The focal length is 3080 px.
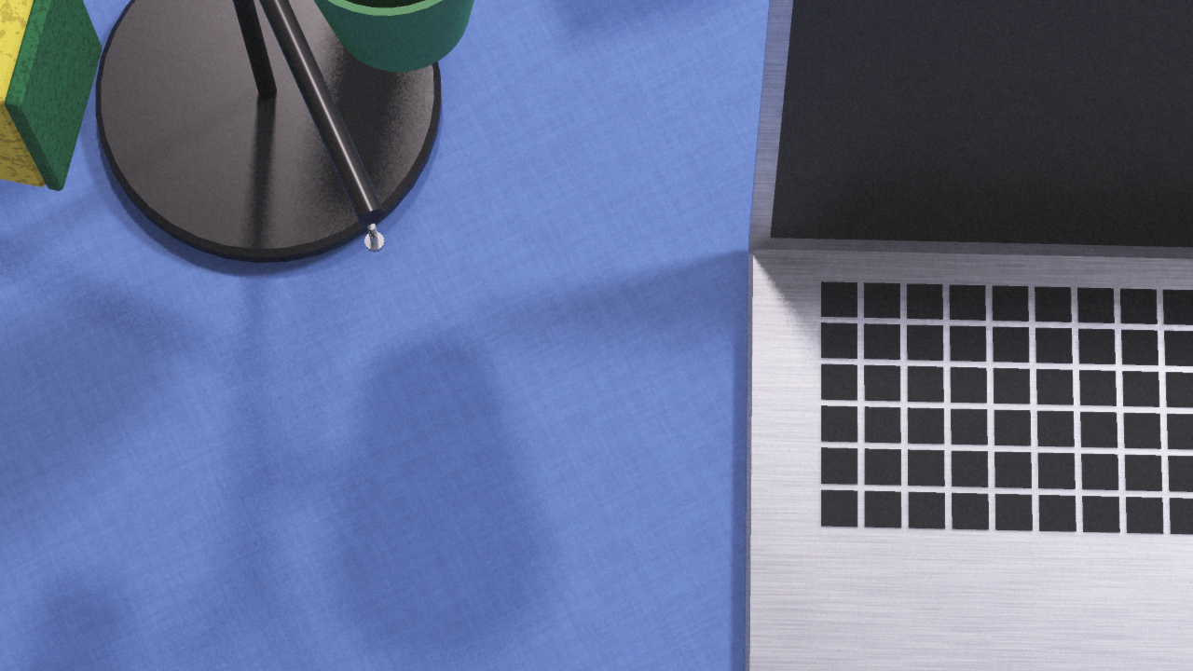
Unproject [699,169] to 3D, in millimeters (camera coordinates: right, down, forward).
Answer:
(47, -75, 1396)

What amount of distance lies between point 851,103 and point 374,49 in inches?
8.65

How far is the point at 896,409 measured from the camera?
135.2 centimetres

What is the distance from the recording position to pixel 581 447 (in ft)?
4.46

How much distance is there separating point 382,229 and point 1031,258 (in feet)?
0.95

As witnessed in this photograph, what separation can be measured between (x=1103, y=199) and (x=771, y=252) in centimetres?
14.8

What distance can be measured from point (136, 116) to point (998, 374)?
403mm

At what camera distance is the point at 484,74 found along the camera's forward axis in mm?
1408

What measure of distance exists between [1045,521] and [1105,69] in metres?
0.20

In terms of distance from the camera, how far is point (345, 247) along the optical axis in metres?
1.38

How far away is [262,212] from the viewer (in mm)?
1374

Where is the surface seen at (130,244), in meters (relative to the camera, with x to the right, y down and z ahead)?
(-0.210, -0.041, 1.384)

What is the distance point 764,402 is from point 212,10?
1.015ft

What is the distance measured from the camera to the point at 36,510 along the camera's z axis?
135.0 centimetres

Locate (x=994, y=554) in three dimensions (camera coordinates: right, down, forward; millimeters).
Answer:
(173, 95, 1335)

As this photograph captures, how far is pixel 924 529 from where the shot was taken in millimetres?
1338

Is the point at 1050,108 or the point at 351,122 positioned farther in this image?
the point at 351,122

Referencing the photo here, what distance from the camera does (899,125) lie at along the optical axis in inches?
51.18

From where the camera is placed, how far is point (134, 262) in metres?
1.38
